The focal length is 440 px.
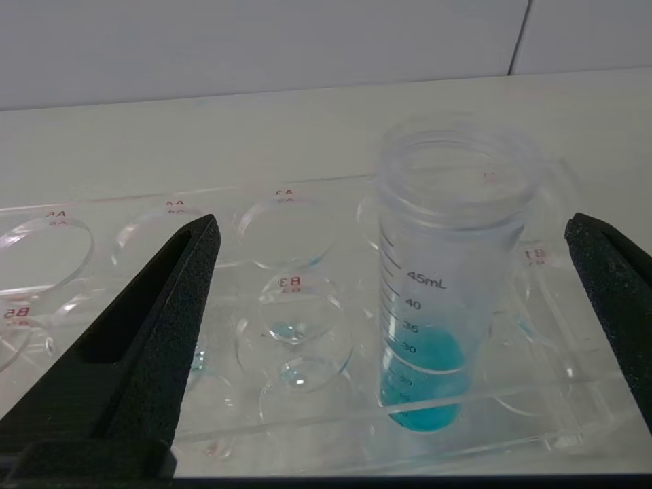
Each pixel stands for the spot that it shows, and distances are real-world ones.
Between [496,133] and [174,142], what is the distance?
20.8 centimetres

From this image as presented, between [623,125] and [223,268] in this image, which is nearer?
[223,268]

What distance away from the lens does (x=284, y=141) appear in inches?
11.19

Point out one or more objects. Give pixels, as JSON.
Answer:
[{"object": "clear rack", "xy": [66, 272]}]

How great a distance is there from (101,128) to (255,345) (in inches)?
7.72

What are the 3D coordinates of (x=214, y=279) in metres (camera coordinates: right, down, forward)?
(-0.053, 0.017, 0.217)

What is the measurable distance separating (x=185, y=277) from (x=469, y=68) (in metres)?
0.298

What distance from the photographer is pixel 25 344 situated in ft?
0.653

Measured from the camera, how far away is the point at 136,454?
5.8 cm

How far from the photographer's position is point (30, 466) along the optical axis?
57 mm

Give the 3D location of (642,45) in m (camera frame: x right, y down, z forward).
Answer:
(0.246, -0.155, 0.317)

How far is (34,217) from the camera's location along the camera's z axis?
0.250 meters

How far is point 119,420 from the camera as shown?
0.067 m

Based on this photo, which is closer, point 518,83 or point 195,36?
point 195,36

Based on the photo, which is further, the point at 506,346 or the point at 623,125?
the point at 623,125

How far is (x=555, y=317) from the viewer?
0.196 metres

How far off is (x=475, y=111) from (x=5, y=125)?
31.4 centimetres

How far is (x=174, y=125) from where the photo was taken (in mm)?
298
